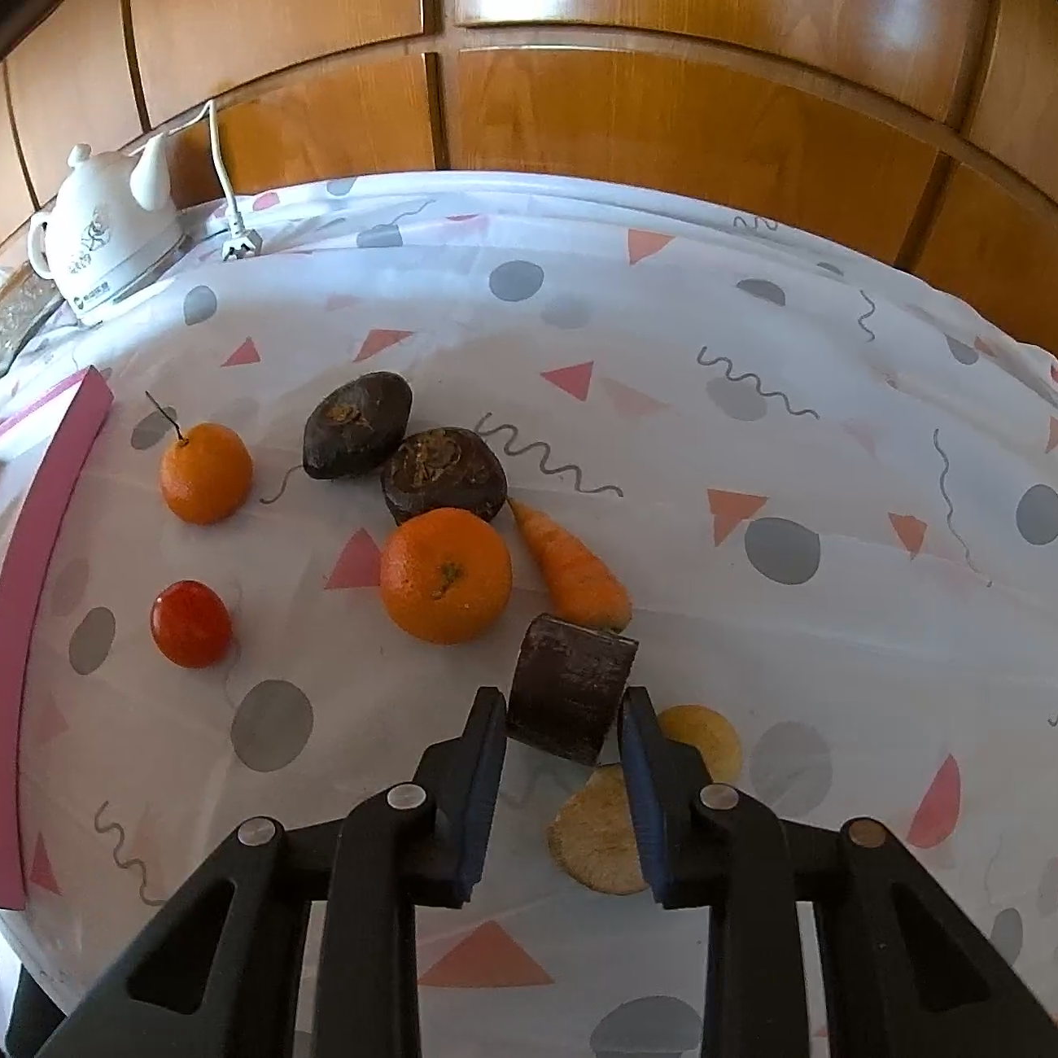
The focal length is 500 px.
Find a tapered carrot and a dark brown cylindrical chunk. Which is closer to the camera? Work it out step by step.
Tapered carrot: at (571, 570), depth ≈ 15.0 cm
Dark brown cylindrical chunk: at (571, 688), depth ≈ 11.7 cm
Comparison: 11.7 < 15.0
Closer: dark brown cylindrical chunk
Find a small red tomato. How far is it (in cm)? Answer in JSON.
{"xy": [190, 624], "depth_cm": 12.7}
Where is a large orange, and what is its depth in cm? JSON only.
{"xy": [445, 574], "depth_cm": 12.9}
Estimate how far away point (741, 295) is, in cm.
23.2
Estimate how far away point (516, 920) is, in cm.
11.0
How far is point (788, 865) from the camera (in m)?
0.058
